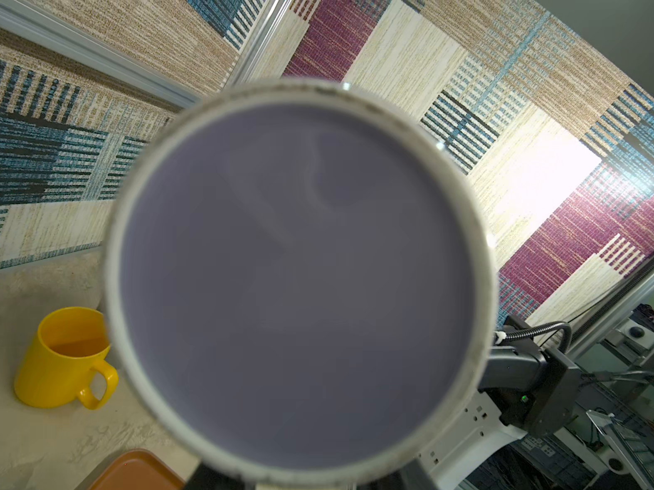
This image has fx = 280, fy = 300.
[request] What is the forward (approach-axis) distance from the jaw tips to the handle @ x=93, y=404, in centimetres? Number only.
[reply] 18.7
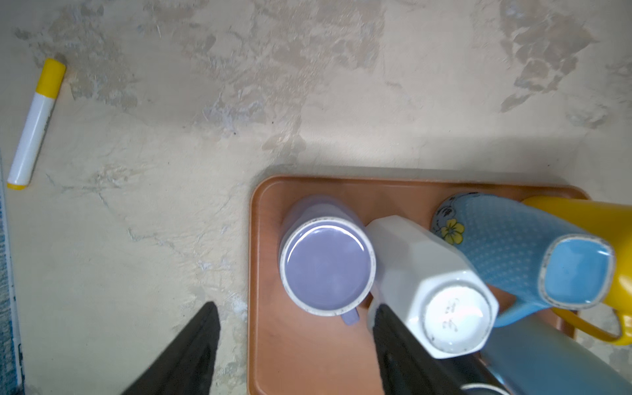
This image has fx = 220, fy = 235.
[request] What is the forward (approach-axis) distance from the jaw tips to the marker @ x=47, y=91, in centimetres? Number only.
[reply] 19.4
